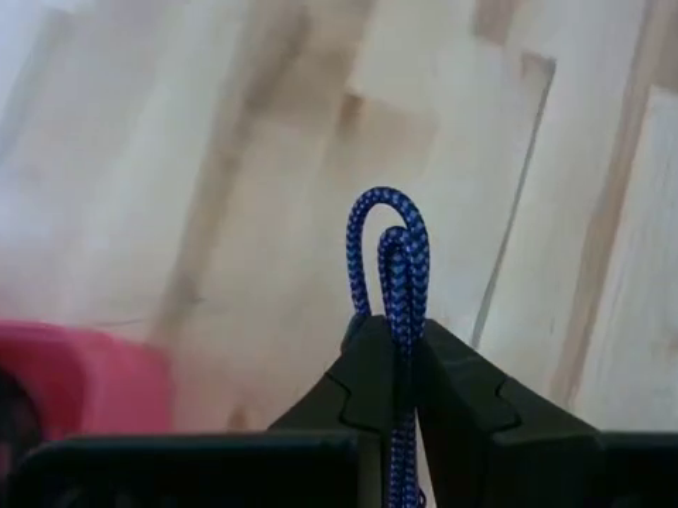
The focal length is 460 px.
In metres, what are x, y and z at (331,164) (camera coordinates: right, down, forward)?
(-0.003, -0.039, 0.202)

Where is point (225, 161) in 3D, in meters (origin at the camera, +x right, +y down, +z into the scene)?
(-0.050, -0.041, 0.205)

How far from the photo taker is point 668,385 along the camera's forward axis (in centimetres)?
17.7

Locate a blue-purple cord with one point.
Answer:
(387, 254)

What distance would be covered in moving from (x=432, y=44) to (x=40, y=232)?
0.638 ft

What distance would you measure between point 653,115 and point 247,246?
0.189 metres

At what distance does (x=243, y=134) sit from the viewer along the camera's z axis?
0.678 ft

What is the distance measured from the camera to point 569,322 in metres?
0.184

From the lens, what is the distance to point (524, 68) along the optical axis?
8.05 inches

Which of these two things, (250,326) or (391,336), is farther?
(250,326)

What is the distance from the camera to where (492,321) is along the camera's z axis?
0.186 meters

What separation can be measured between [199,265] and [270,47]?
106mm

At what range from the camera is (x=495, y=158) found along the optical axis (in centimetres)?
19.8

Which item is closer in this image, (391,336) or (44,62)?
(391,336)

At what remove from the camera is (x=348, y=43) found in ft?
0.694

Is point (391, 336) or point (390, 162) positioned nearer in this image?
point (391, 336)

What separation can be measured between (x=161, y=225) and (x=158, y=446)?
0.592ft

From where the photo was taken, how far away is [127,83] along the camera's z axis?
0.704 feet
